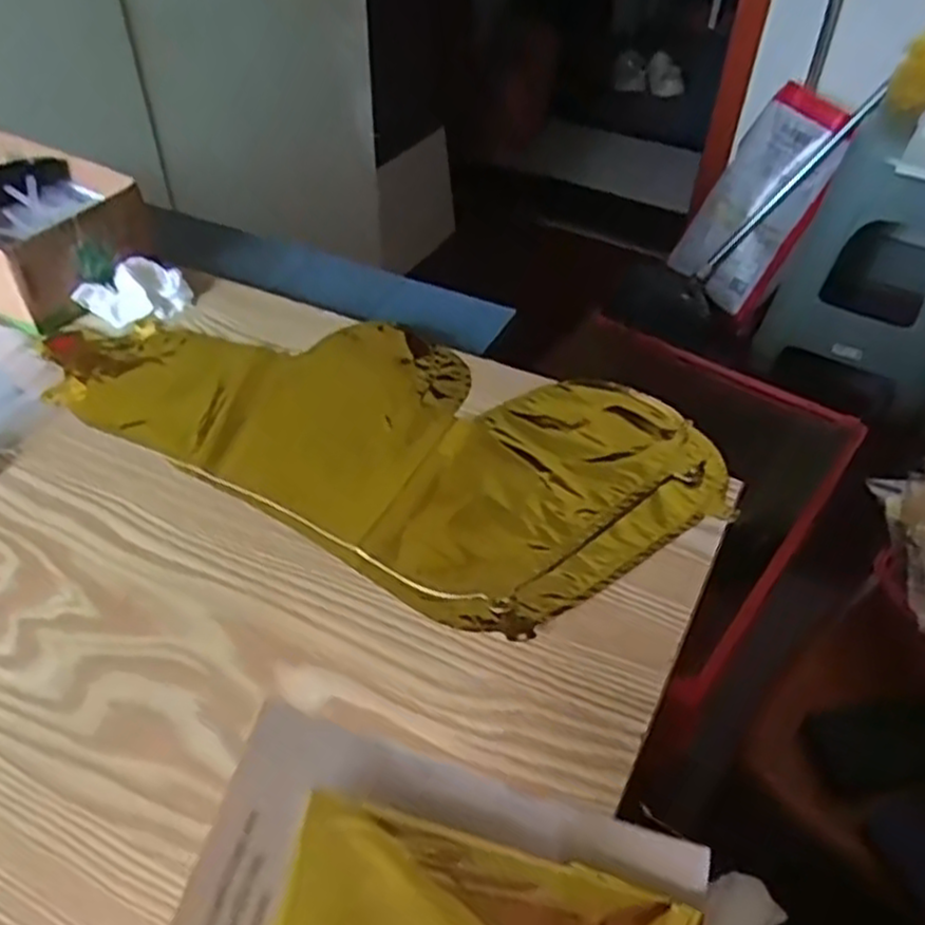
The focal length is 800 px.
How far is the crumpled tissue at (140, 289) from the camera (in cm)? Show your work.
Endpoints: (71, 296), (193, 296)
Actual size ≈ 9.2 cm
Size in the image = 193 - 71 = 122 px
Distance = focal length · actual size / size in the image = 800 · 9.2 / 122 = 60.3 cm
